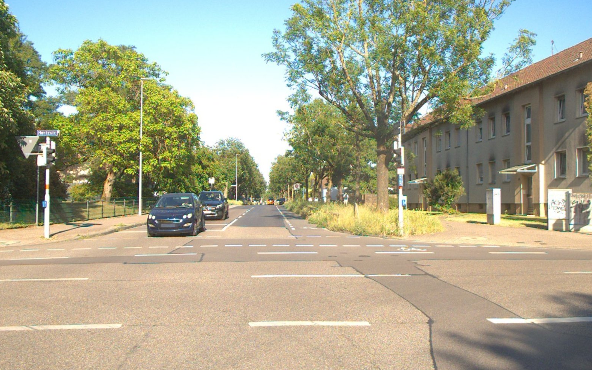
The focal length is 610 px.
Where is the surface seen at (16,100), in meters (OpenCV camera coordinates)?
(-9.83, -2.83, 21.21)

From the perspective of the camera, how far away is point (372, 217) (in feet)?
74.8

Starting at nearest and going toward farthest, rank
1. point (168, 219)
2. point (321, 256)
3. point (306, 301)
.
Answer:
1. point (306, 301)
2. point (321, 256)
3. point (168, 219)

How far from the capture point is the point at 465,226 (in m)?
24.5

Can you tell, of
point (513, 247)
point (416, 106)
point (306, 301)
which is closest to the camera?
point (306, 301)

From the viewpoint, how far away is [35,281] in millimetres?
10511

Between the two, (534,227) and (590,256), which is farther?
(534,227)

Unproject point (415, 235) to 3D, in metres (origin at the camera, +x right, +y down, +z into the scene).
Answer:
(4.15, 1.67, 21.24)

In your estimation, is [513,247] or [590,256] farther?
[513,247]

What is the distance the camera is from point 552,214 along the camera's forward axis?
23.0 meters

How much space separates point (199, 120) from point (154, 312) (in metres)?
38.3

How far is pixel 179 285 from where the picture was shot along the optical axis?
991 centimetres

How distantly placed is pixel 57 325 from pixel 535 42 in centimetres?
2468

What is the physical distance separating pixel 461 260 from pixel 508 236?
7.65 meters

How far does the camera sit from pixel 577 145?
30317 millimetres

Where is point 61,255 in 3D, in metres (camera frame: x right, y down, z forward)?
(-5.88, 1.68, 15.17)

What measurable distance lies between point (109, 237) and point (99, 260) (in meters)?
7.65

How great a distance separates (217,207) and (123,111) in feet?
42.2

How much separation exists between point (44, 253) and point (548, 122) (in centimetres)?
2695

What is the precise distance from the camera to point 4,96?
827 inches

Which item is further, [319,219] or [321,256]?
[319,219]

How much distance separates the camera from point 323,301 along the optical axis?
27.8ft

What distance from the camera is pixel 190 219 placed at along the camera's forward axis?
20.9 metres
